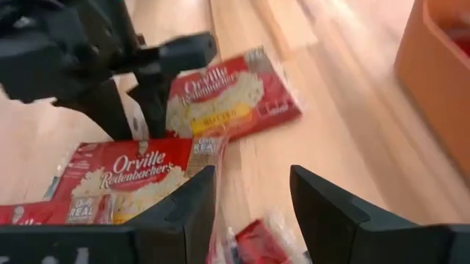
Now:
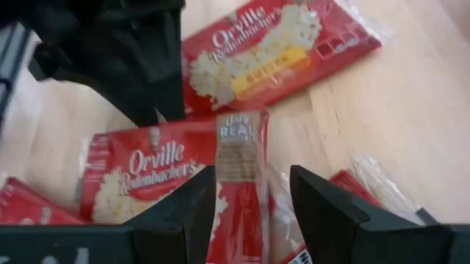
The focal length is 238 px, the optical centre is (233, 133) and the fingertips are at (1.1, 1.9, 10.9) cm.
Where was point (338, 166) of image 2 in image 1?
[255, 216]
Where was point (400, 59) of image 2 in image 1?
[314, 127]
